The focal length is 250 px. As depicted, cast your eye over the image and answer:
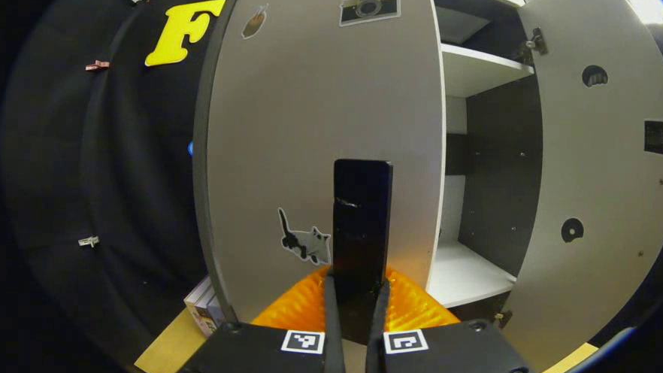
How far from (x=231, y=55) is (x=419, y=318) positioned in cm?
25.0

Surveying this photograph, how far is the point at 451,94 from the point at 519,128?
0.602 ft

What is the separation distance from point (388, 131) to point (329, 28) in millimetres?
101

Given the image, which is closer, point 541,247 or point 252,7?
point 252,7

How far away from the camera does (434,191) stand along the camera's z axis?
13.2 cm

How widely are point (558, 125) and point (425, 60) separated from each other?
0.859ft

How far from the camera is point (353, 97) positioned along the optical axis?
0.144m

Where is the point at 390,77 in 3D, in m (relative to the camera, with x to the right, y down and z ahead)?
(0.036, -0.077, 0.133)

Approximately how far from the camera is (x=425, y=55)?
0.398 ft

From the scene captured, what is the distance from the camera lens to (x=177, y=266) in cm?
63.2

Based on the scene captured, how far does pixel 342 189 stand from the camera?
11.2cm

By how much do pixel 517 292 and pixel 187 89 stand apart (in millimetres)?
917

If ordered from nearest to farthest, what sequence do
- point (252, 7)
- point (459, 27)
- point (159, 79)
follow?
point (252, 7) < point (459, 27) < point (159, 79)

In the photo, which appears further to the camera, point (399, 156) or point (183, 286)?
point (183, 286)

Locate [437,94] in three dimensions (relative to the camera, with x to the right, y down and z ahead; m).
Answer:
(0.063, -0.062, 0.124)

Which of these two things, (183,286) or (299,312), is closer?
(299,312)

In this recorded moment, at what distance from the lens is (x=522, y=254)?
0.313 meters

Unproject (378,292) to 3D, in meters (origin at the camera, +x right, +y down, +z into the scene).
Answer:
(0.023, 0.063, 0.112)

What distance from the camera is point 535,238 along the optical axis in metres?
0.262

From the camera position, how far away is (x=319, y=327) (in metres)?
0.084

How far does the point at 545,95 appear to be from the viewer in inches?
8.70

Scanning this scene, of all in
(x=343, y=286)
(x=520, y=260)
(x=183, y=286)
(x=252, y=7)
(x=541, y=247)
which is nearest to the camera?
(x=343, y=286)

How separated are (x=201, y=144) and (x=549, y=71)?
1.459ft
